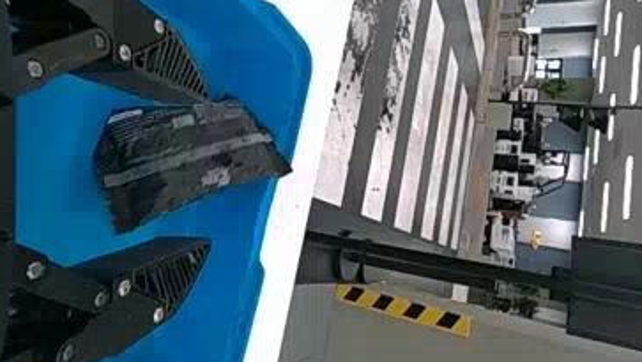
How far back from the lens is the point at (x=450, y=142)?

Around 190.4 inches.

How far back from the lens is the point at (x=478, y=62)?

Around 238.6 inches.

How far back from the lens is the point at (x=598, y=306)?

Around 48.0 inches.

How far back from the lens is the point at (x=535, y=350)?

Around 72.6 inches.

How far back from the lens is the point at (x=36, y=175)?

Around 9.6 inches.

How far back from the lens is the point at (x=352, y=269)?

Around 97.6 inches.

